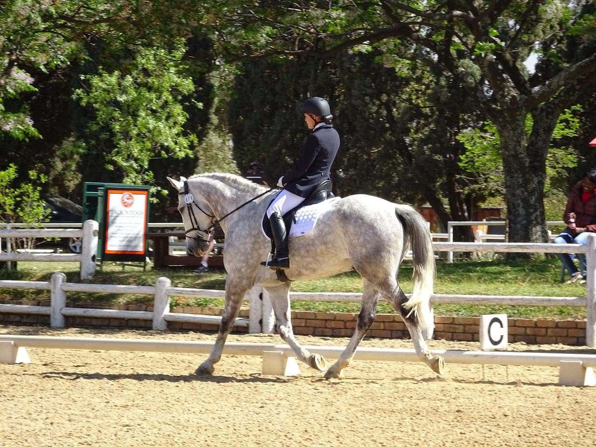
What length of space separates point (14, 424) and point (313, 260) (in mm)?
3996

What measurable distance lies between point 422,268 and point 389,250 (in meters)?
0.43

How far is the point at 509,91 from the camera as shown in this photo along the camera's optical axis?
26.7 m

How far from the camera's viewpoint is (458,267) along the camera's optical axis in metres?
25.7

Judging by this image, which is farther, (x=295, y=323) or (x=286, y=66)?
(x=286, y=66)

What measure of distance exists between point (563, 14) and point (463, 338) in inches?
467

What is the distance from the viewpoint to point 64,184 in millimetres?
58156

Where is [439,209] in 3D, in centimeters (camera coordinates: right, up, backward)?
(449, 45, -4566)

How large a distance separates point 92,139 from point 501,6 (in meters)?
29.4

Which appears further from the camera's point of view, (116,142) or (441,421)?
(116,142)

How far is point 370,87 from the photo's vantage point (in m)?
44.1

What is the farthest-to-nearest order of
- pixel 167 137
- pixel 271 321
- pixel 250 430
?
pixel 167 137 → pixel 271 321 → pixel 250 430

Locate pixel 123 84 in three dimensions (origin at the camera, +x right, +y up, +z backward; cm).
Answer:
(-499, 399, -4112)

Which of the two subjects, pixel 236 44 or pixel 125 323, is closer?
pixel 125 323

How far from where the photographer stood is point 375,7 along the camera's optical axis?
1035 inches

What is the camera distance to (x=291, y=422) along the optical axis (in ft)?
32.6

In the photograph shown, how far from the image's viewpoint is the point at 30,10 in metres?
24.2

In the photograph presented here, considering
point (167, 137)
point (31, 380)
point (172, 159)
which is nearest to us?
point (31, 380)

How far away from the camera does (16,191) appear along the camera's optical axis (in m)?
29.6

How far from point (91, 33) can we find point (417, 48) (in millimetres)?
11868

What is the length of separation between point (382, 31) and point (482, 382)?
1353 cm

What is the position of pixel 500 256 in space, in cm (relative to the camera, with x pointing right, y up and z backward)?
(451, -74, -3200)

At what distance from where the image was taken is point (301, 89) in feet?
153
